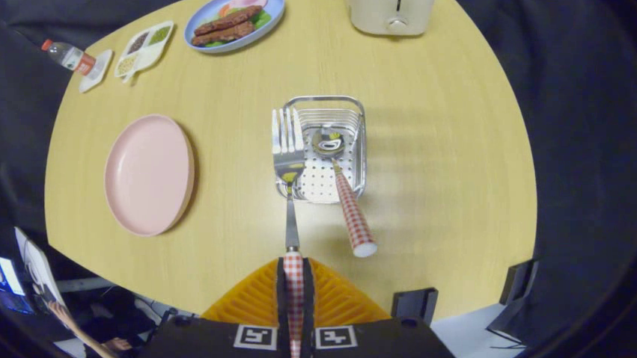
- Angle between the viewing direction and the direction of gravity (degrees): 9°
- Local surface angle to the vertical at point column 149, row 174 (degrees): 88°
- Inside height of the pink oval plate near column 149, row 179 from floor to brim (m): 0.02 meters
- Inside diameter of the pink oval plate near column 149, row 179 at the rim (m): 0.20 meters
